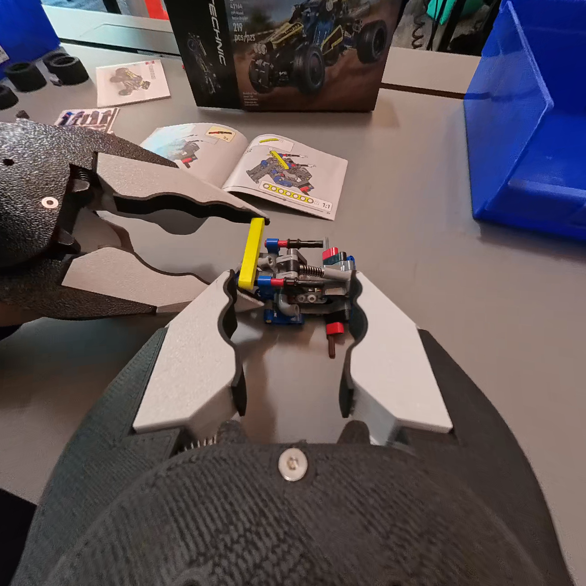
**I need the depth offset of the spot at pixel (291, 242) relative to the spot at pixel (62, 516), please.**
roughly 12.1 cm

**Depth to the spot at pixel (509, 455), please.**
roughly 5.5 cm

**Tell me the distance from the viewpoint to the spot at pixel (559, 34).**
roughly 30.3 cm

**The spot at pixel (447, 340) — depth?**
roughly 19.3 cm

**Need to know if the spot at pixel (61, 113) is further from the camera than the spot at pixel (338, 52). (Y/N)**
Y

